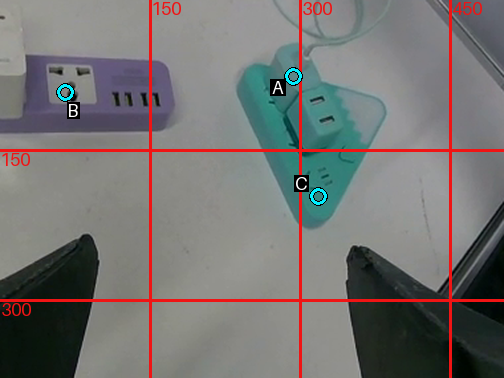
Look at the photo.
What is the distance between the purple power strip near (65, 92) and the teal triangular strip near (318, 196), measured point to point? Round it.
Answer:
Somewhere around 22 centimetres.
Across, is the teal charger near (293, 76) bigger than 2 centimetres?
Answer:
Yes
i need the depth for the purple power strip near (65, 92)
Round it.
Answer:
38 centimetres.
